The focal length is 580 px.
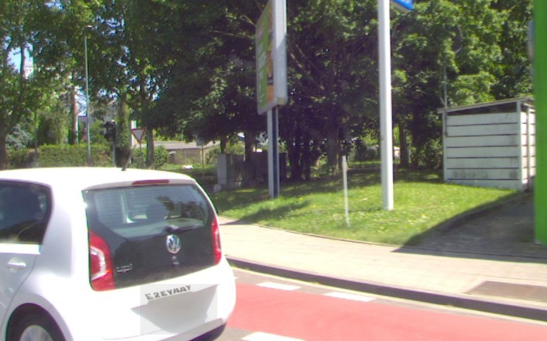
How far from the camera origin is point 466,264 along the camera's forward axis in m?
7.73

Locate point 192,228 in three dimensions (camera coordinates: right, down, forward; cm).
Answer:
(-56, 39, 407)

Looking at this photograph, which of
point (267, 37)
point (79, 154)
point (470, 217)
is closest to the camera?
point (470, 217)

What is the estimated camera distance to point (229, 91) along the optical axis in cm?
2233

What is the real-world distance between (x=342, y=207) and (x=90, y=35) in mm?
35756

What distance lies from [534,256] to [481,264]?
931mm

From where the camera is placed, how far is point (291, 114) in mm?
25435

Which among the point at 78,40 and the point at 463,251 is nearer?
the point at 463,251

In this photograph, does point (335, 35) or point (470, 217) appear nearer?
point (470, 217)

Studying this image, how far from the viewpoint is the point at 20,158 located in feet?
187

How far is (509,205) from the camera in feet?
43.4

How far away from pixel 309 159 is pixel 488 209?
1565 centimetres

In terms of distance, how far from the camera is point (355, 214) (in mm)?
11586

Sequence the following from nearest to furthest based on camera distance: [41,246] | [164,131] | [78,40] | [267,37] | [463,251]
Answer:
[41,246] < [463,251] < [267,37] < [164,131] < [78,40]

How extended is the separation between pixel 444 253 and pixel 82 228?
6205mm

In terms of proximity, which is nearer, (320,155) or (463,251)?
(463,251)

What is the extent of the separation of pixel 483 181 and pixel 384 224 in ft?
20.9

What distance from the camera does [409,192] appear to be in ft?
47.3

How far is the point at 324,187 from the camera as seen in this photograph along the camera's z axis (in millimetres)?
17747

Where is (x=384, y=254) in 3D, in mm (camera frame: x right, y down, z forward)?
(1663, 1203, 8587)

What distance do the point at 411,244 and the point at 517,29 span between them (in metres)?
18.4

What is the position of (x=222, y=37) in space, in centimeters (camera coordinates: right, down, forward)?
(-184, -465, 2101)

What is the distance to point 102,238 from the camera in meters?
3.60
